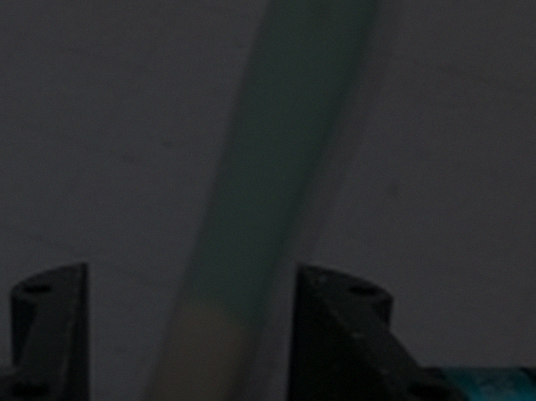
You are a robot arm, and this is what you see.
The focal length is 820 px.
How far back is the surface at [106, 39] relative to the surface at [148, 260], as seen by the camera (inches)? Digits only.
1
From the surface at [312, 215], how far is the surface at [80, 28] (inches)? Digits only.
2
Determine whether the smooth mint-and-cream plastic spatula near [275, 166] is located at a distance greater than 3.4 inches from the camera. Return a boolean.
True
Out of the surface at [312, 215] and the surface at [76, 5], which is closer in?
surface at [312, 215]
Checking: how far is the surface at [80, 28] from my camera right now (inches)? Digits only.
6
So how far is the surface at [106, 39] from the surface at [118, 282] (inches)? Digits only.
2
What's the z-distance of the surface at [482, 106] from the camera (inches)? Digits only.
6
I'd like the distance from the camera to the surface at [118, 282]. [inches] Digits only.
5
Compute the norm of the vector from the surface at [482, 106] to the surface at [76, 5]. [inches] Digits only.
3
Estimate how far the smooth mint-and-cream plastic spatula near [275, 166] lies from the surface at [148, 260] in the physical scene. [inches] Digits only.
1
